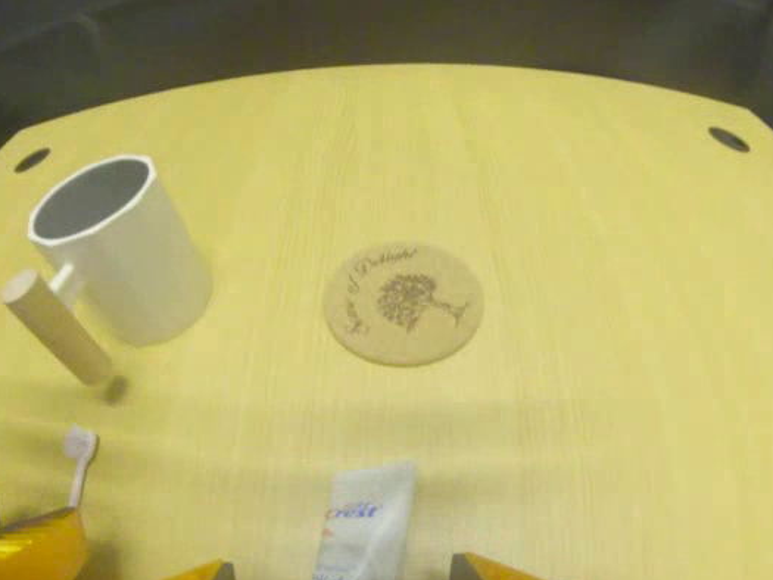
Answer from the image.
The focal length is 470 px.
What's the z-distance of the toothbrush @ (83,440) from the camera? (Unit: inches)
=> 9 inches.
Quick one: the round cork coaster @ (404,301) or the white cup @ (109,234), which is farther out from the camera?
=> The round cork coaster.
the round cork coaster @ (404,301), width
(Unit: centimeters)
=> 9 centimeters.
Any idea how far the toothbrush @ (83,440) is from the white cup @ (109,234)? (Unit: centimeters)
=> 12 centimeters.
